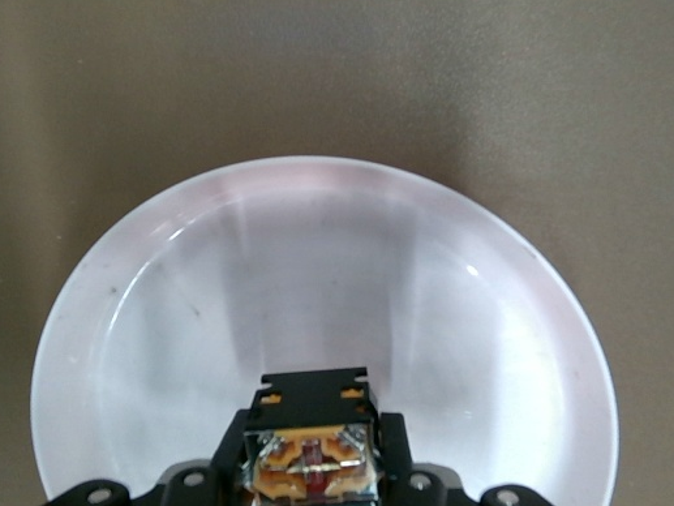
the orange switch @ (x=310, y=455)–the spot at pixel (x=443, y=168) distance ... 9 centimetres
camera depth of the spot at pixel (x=412, y=166) ... 15 centimetres
range to the pink plate @ (x=327, y=270) ... 16 centimetres
range to the orange switch @ (x=310, y=455) ... 13 centimetres
